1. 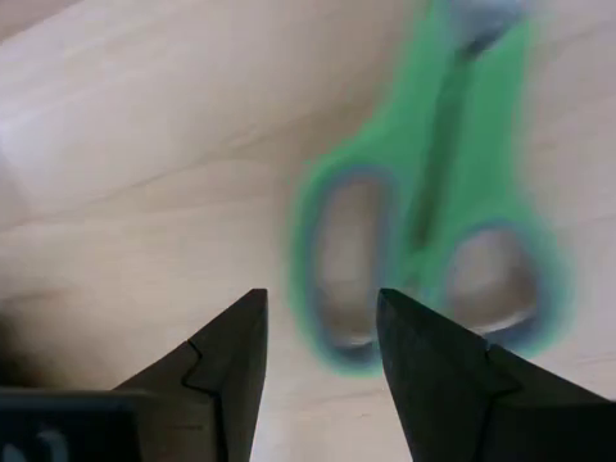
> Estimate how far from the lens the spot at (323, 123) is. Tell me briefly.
Estimated at 106 millimetres.
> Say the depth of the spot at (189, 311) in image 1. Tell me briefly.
Depth: 132 millimetres.
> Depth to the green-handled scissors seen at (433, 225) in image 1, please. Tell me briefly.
117 millimetres from the camera.
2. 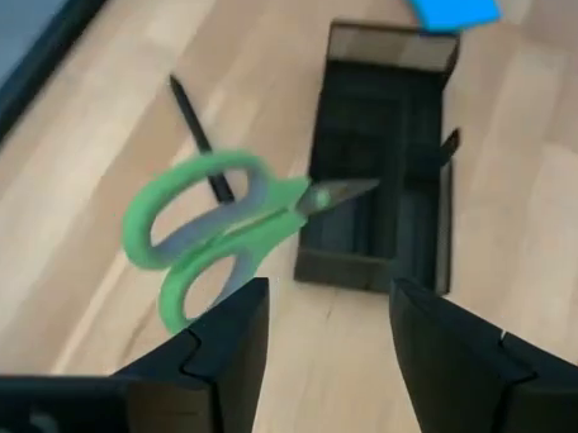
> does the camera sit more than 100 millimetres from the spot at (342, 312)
Yep
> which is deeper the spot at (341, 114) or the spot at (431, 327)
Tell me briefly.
That's the spot at (341, 114).
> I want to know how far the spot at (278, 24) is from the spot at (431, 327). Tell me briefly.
roughly 369 millimetres
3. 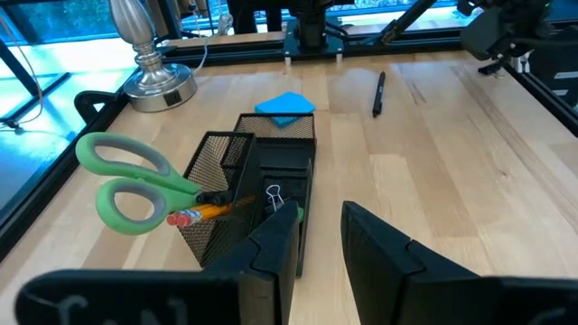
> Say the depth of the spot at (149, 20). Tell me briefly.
485 millimetres.
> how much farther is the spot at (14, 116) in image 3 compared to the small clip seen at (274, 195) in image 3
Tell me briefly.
I'd say 2013 millimetres.
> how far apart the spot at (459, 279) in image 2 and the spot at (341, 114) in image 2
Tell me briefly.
approx 161 millimetres
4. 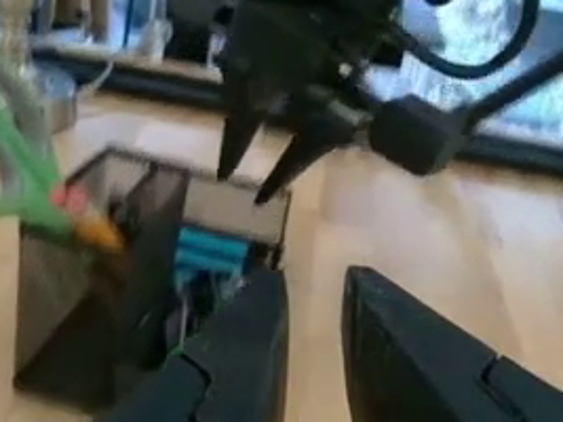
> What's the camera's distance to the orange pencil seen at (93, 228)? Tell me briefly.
Maybe 295 millimetres.
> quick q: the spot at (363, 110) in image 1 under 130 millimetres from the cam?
Yep
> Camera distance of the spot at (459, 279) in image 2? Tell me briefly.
Roughly 307 millimetres.
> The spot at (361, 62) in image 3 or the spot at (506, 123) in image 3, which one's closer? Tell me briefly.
The spot at (506, 123) in image 3, it seems.
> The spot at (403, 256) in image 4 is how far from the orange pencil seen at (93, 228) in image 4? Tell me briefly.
Around 312 millimetres, point to point.
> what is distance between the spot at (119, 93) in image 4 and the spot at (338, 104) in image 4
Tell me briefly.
Straight line: 454 millimetres.
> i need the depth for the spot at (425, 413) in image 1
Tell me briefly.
80 millimetres, roughly.
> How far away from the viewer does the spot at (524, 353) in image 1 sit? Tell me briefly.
That's 134 millimetres.
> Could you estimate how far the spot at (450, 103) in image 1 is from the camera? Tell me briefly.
Estimated at 103 millimetres.
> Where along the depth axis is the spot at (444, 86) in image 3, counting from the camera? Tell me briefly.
509 millimetres.
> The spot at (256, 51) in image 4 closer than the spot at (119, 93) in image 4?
Yep
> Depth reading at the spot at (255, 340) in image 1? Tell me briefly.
It's 91 millimetres away.
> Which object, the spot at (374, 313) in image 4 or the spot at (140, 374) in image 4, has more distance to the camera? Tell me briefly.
I'd go with the spot at (140, 374) in image 4.
